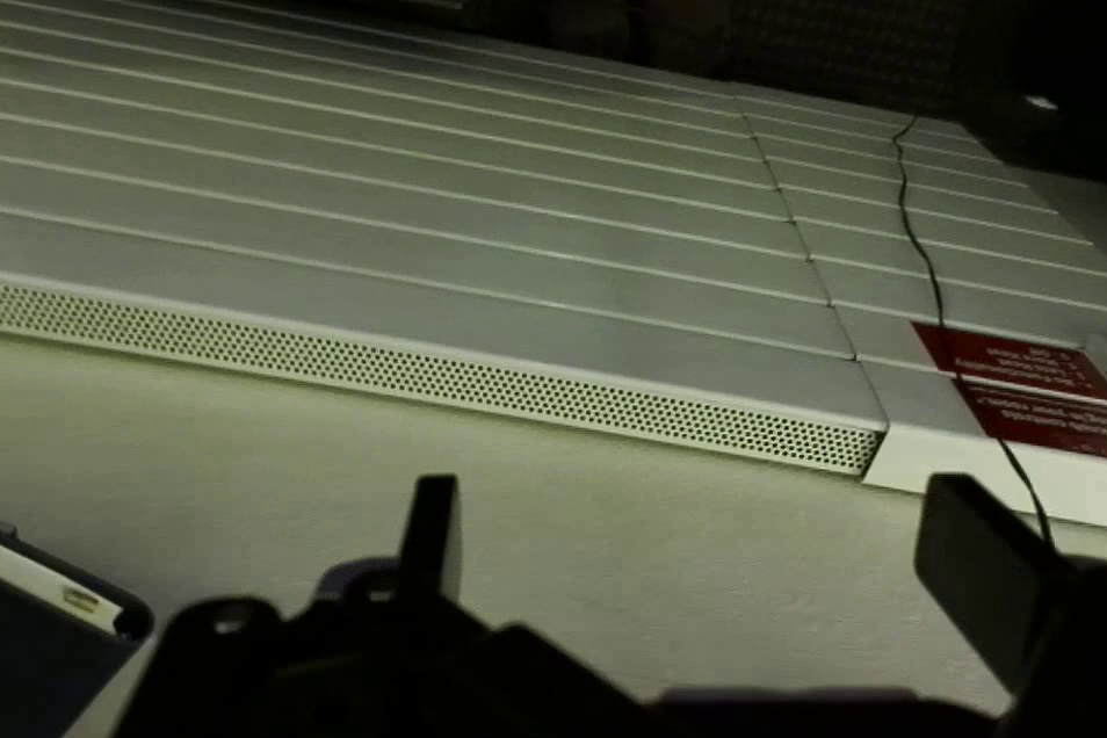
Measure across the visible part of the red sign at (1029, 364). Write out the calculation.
Physical size ≈ 12.8 cm
Opposite edges: (925, 345), (1106, 378)
Size in the image = √((1106 - 925)² + (378 - 345)²) = 184 px
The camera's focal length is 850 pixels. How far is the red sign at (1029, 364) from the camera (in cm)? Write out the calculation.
Distance from the camera = focal length × physical size / size in the image = 850 × 12.8 / 184 = 59.1 cm
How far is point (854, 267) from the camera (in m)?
0.669
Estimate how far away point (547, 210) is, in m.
0.661
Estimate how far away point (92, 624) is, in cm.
28.2
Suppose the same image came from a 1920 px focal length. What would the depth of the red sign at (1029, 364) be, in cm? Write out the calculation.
Distance from the camera = focal length × physical size / size in the image = 1920 × 12.8 / 184 = 133.6 cm
